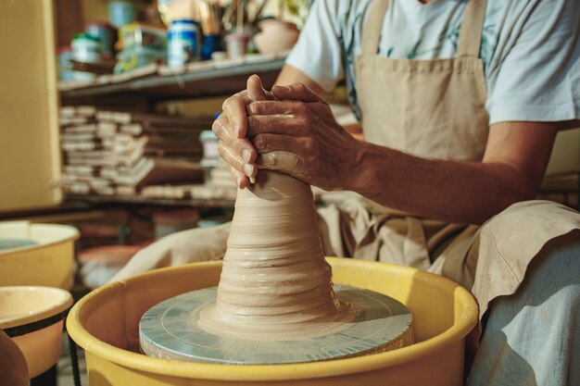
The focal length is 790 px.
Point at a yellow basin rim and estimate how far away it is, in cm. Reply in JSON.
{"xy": [281, 368], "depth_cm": 93.8}
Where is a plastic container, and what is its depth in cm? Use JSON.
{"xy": [137, 58], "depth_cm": 221.7}
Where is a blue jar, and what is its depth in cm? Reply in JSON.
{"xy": [182, 43], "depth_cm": 207.6}
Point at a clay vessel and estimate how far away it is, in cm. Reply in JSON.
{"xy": [275, 266], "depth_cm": 109.7}
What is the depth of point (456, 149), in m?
1.451
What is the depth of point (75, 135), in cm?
244.0
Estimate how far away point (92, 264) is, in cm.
190.3
